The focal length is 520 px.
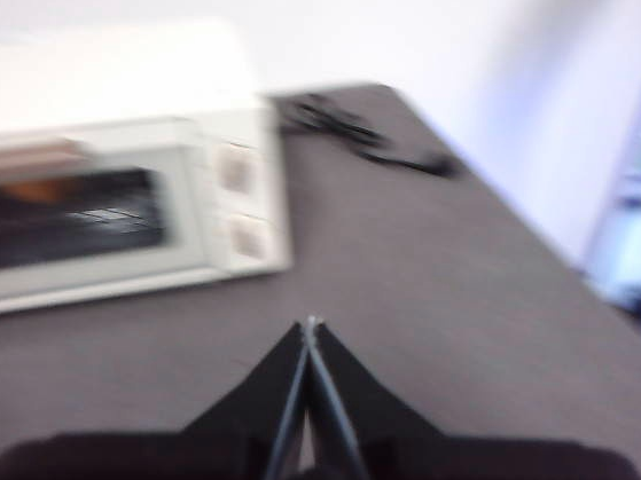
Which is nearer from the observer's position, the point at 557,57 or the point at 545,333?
the point at 545,333

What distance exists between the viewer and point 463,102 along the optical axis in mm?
1028

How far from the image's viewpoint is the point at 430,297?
53.6 centimetres

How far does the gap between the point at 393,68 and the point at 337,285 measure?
541mm

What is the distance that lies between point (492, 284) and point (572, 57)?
0.706 m

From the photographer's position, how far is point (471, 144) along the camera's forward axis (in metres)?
1.106

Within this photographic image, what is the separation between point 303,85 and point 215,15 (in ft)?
0.623

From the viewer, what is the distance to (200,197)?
452mm

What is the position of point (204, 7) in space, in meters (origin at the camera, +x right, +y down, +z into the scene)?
(-0.174, -0.351, 0.776)

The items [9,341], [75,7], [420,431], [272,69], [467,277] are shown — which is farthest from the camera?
[272,69]

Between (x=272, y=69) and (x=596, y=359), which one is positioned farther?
(x=272, y=69)

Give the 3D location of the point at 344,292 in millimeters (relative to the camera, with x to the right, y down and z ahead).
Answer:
(25, 55, 539)

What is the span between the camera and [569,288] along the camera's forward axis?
550 millimetres

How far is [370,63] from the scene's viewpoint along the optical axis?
0.916 metres

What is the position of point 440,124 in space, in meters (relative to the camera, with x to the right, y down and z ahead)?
(0.243, -0.234, 1.046)

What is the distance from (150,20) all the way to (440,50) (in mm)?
502

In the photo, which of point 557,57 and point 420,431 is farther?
point 557,57

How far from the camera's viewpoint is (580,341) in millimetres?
495

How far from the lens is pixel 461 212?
650mm

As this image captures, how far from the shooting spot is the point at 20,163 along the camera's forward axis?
1.222 feet

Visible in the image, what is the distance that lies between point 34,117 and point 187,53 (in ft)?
0.526

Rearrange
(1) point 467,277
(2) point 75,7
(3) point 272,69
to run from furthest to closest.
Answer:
(3) point 272,69 → (2) point 75,7 → (1) point 467,277

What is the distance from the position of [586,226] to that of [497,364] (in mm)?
1080
